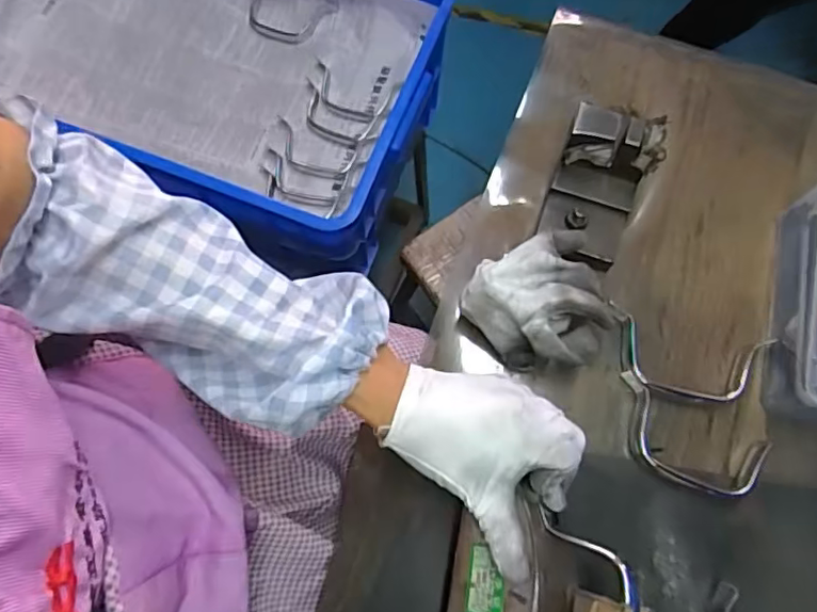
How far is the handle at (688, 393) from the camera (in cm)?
43.9
